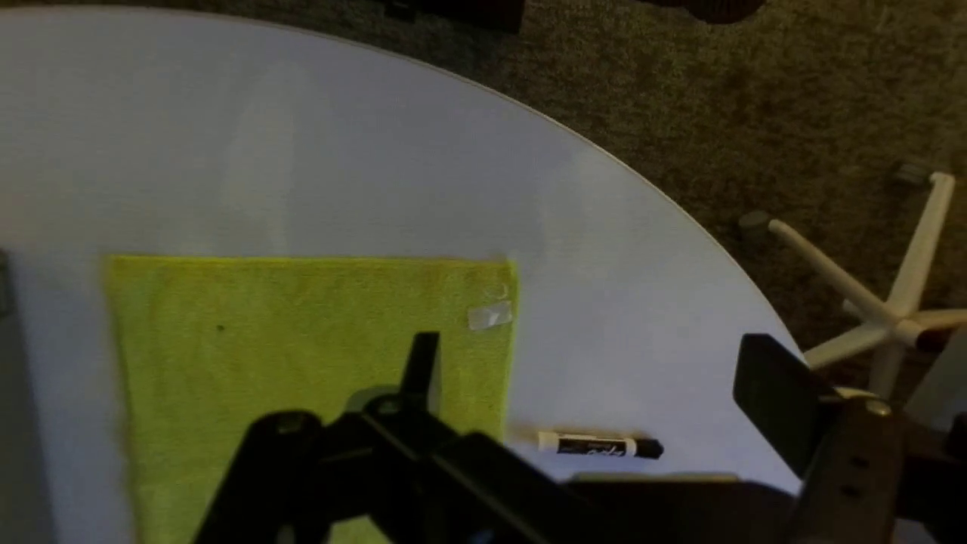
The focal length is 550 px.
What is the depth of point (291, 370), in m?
0.458
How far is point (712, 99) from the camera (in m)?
1.205
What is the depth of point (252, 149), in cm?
40.8
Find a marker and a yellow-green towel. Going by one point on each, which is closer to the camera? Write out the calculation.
Marker: pixel (582, 444), depth ≈ 50.1 cm
Yellow-green towel: pixel (257, 337), depth ≈ 44.6 cm
Depths: 44.6 < 50.1
Answer: yellow-green towel
